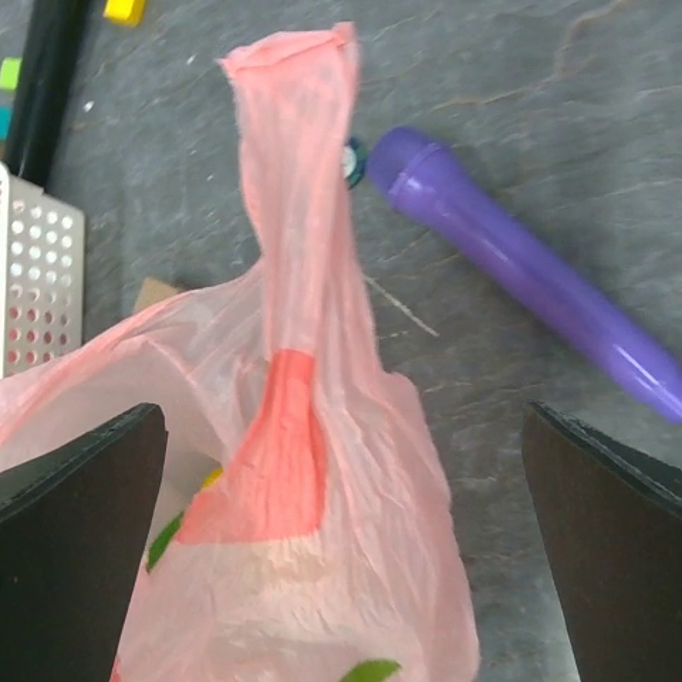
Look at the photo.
The distance separating the bag near (303, 588) from the fingertips is 9.4 cm.
